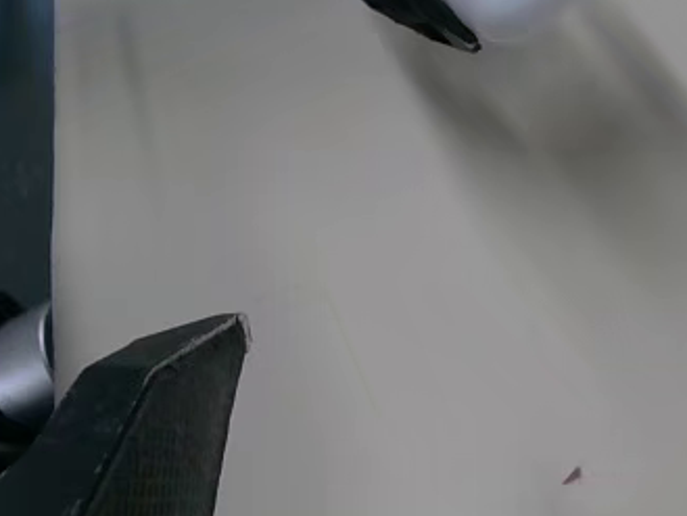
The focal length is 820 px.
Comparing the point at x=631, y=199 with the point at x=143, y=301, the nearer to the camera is the point at x=631, y=199.
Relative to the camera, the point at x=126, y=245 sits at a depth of 330 millimetres.
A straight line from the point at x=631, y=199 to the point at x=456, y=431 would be 100 millimetres long.
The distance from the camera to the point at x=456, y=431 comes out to 248 millimetres.
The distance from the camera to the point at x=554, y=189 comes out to 282 millimetres.
